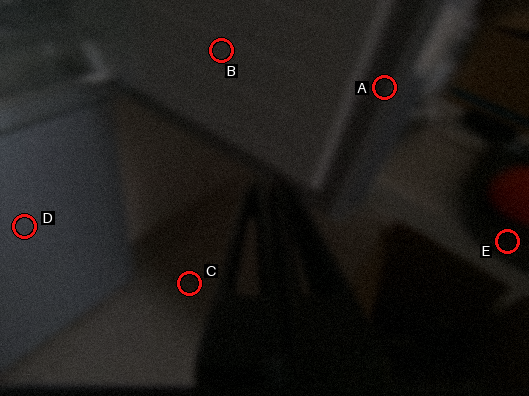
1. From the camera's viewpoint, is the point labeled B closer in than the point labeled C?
Yes.
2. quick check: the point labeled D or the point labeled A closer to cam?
The point labeled A.
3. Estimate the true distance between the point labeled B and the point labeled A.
21.1 cm.
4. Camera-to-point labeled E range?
43.9 cm.
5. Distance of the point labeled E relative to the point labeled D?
86.2 cm.
